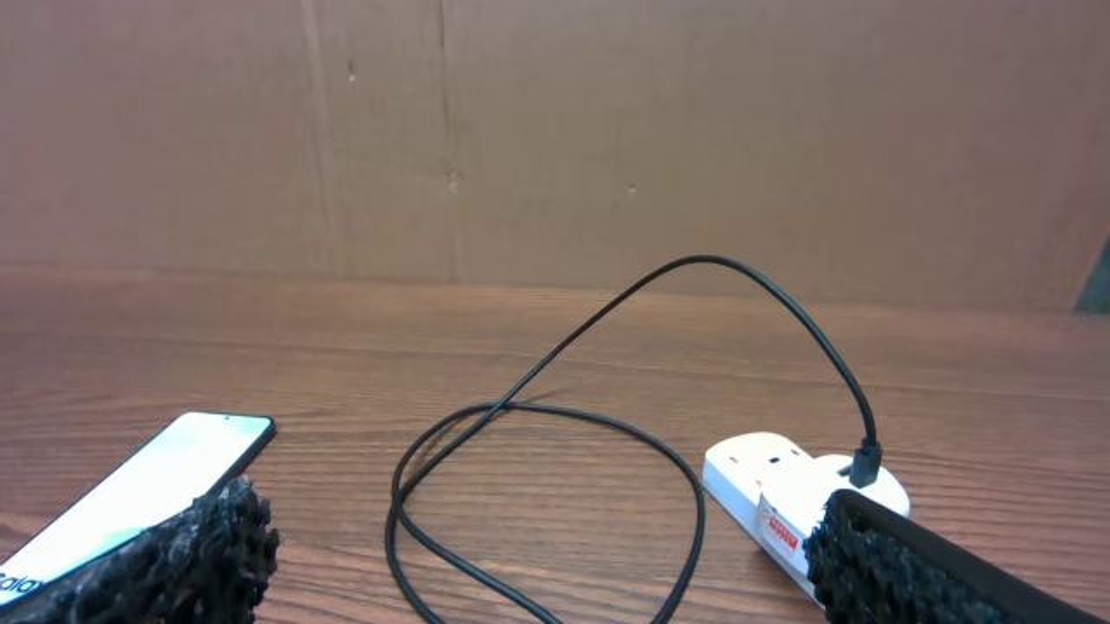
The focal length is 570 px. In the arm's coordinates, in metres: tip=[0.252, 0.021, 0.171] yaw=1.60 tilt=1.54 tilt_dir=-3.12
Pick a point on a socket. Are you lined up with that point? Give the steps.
Socket: pixel (783, 494)
Where the gripper would land, going straight down: below the image
Gap right in the image ~ 0.117 m
Gap up in the image ~ 0.143 m
Image right, in the arm's axes = (cos(yaw), sin(yaw)) = (cos(1.60), sin(1.60)) = (-0.029, 1.000)
Image up, in the arm's axes = (-sin(yaw), cos(yaw)) = (-1.000, -0.029)
Move = gap right * image right + gap up * image up = 0.117 * (-0.029, 1.000) + 0.143 * (-1.000, -0.029) = (-0.146, 0.113) m
Goal = tip + move = (0.252, 0.021) + (-0.146, 0.113) = (0.106, 0.134) m
Length of the move = sqrt((-0.146)**2 + 0.113**2) = 0.185 m
Lined up (within 0.02 m)? 0.185 >= 0.02, so no
